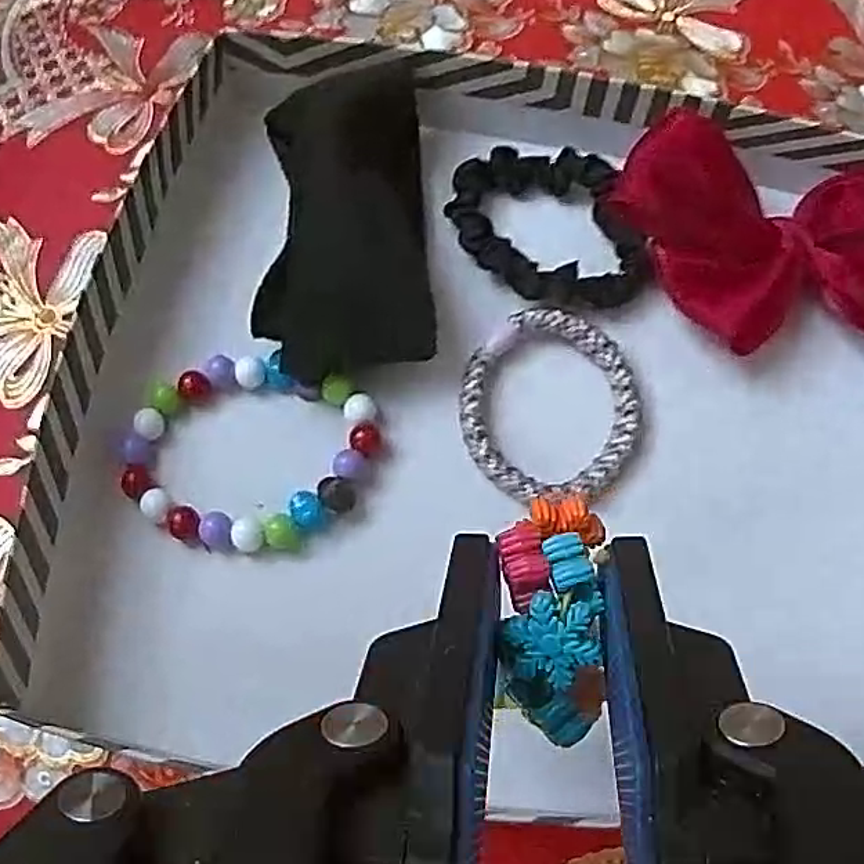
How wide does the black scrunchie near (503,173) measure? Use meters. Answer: approx. 0.058 m
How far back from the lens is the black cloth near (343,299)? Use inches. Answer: approx. 9.0 in
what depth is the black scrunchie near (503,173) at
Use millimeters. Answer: approx. 285 mm
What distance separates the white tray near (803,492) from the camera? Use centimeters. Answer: approx. 25.6 cm
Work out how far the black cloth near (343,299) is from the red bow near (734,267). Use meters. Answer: approx. 0.124 m
